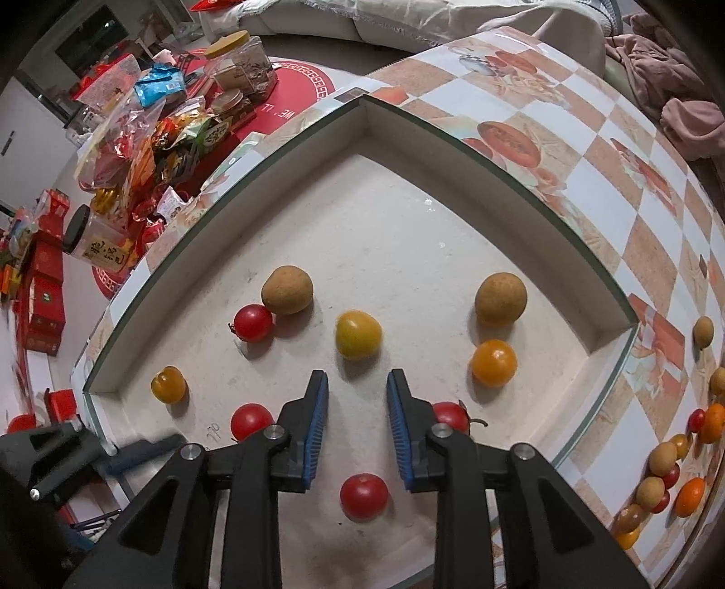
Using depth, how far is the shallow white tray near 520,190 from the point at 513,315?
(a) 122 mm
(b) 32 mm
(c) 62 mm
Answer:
(c)
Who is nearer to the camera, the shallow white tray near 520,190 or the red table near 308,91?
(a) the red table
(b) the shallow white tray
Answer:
(b)
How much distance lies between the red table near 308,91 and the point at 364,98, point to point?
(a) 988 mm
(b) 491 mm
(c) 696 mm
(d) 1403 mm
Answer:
(b)
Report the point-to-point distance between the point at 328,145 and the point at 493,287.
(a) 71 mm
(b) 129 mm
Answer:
(b)
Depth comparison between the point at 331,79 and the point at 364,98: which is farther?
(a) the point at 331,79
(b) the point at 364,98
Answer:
(a)
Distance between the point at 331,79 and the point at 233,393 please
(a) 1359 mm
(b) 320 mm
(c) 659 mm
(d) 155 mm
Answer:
(c)
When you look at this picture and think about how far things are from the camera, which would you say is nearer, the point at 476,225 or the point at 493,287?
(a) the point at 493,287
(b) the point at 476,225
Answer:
(a)
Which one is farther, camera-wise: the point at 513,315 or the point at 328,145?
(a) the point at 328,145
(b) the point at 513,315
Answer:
(a)
